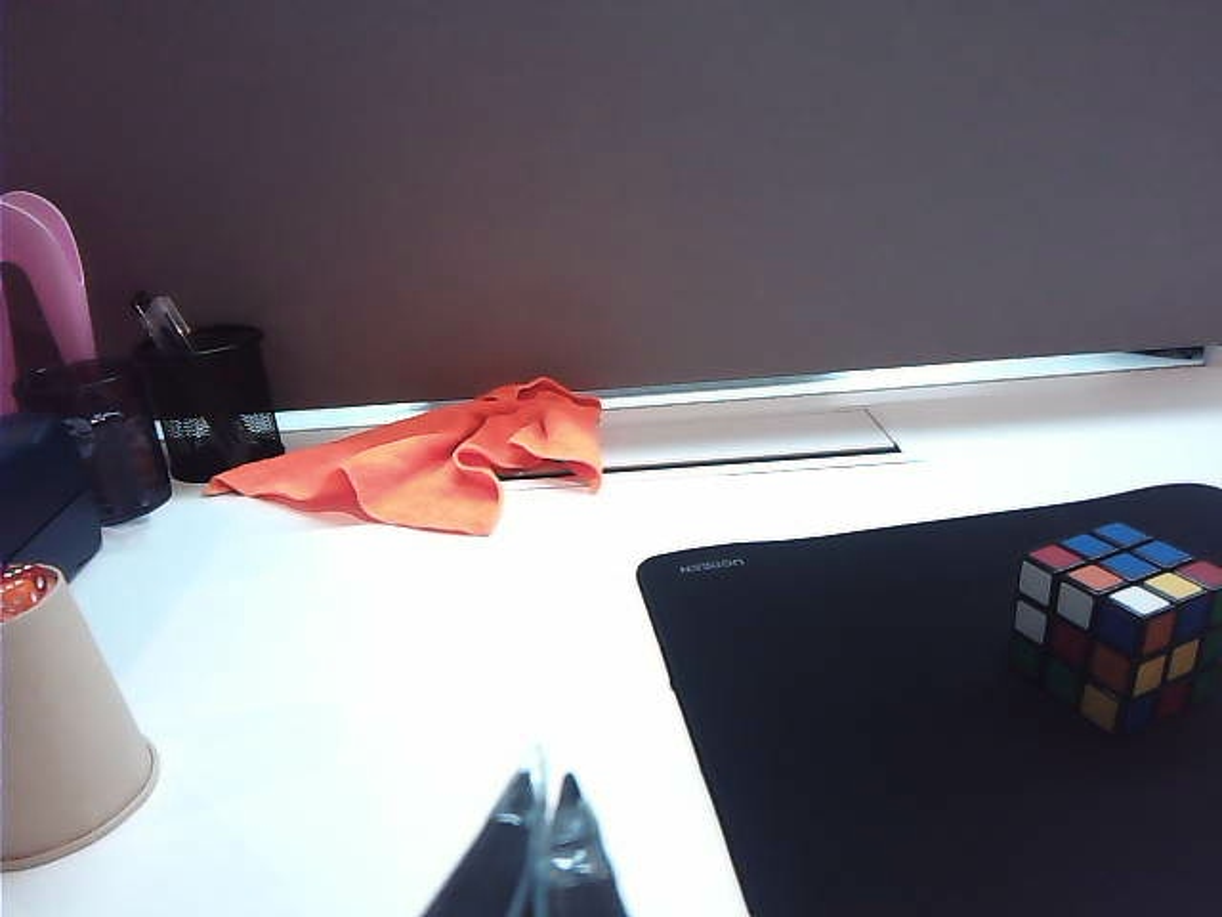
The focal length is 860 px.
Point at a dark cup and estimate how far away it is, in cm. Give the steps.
Position in the image: (96, 396)
Endpoints: (68, 365), (127, 521)
Span in pixels = √((127 − 68)² + (521 − 365)²) = 167 px
Actual span ≈ 10.5 cm
Depth = focal length × actual span / span in pixels = 860 × 10.5 / 167 = 54.1 cm
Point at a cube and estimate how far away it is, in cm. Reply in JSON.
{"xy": [1117, 610], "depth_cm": 32.8}
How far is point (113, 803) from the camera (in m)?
0.333
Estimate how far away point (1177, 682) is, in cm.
34.4
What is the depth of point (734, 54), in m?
0.623
